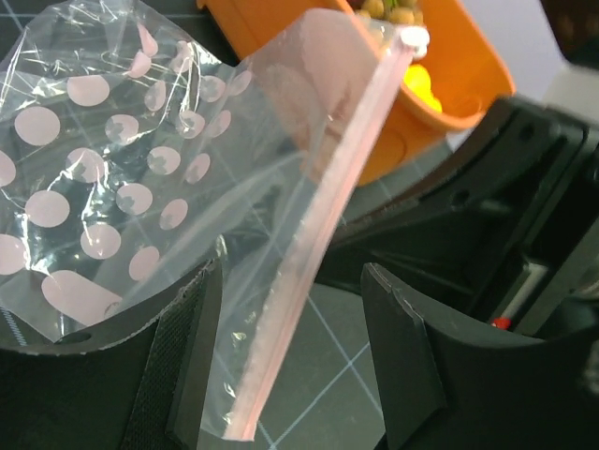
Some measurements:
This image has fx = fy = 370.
Pixel (448,187) is at a depth of 0.158 metres.
From the viewpoint of this photo, pixel (132,249) is 0.285 metres away.
Pixel (61,280) is at a depth of 0.258 metres.
Of pixel (368,344) and pixel (474,33), the one farther from the camera is pixel (474,33).
Relative to the camera, pixel (477,133) sits at a depth of 0.162 metres.
Straight-line distance, pixel (61,280) to pixel (407,263): 0.237 metres.
